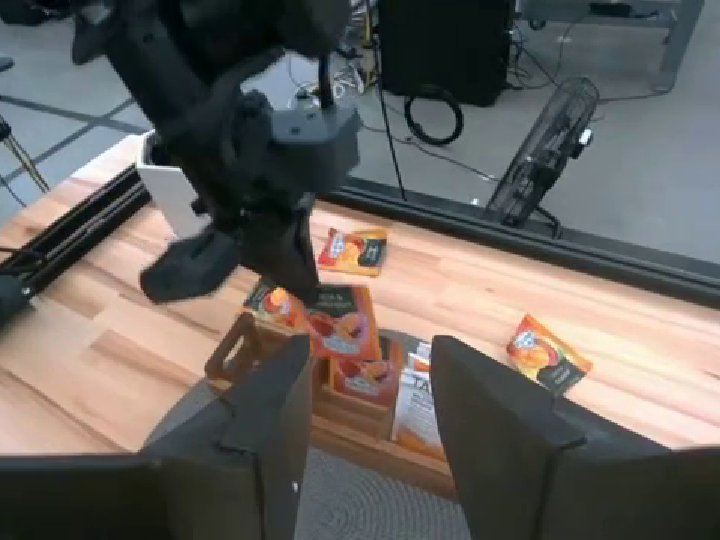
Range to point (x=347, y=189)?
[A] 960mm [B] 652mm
B
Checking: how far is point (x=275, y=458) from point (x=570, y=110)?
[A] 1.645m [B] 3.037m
A
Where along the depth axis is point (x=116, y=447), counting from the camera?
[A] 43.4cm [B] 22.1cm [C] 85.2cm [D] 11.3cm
A
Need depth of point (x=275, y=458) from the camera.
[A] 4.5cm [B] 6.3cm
B
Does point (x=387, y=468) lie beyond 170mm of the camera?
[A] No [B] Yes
B
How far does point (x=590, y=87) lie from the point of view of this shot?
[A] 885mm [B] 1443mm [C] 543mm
B
